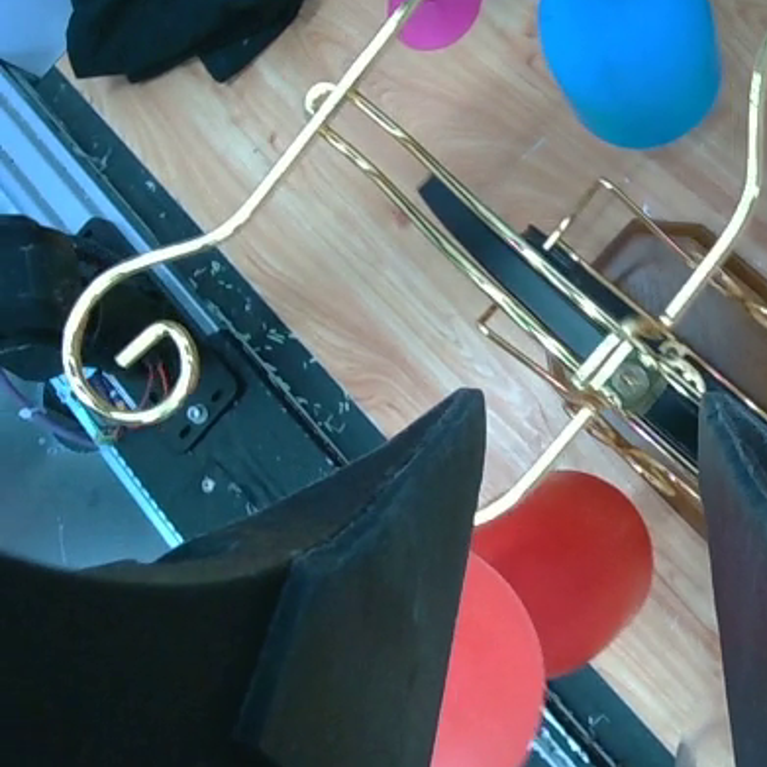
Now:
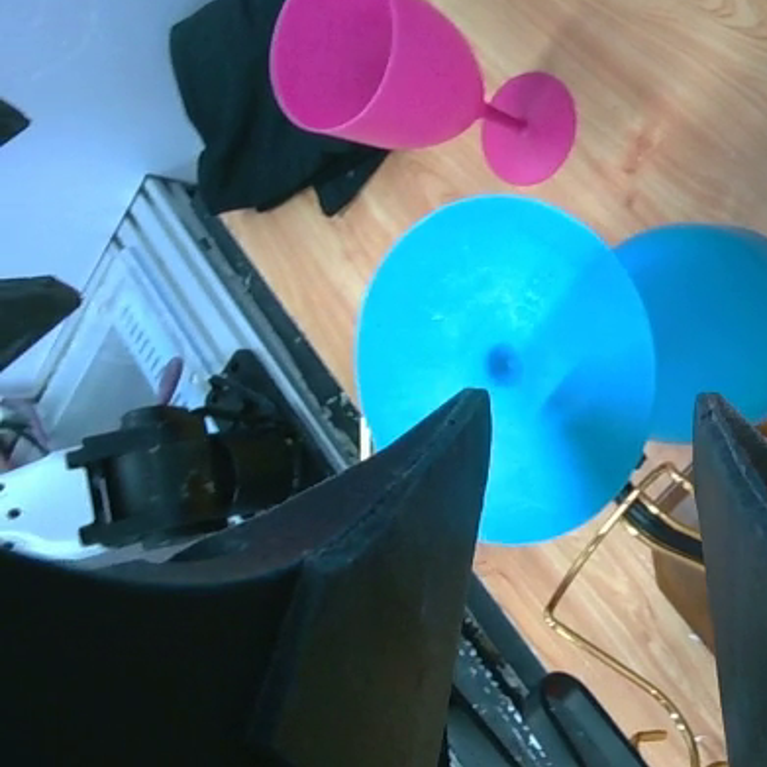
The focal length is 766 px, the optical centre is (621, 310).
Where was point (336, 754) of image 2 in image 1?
on the gripper
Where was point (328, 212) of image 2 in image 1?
[216, 79]
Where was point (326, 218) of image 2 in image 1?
[213, 86]
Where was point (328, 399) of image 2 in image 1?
[196, 271]
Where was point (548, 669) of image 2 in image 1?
hidden
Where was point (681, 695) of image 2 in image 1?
hidden
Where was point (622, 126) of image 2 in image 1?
out of view
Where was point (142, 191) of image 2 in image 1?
out of view
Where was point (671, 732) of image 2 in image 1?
hidden
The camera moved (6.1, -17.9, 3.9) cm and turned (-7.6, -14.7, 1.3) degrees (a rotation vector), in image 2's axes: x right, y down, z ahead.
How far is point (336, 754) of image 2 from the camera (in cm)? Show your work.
In image 1: it moves with the camera, so can't triangulate
Estimated depth ≈ 7.3 cm
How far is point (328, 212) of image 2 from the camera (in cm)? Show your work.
In image 1: (216, 79)
Lens distortion: small
With the camera's turn undone = (216, 79) rotated by (7.6, 14.7, -1.3) degrees = (424, -2)
Parallax in y = -2 - 212 = -214 px
Pixels from centre = -2 - 310 = -312 px
Depth = (focal length * move down - pixels from centre * move ahead) / parallax = (766 * (-17.9) - (-312) * 3.9) / (-214) = (-13711.4 - (-1216.8)) / (-214) = -12494.6 / (-214) = 58.4 cm
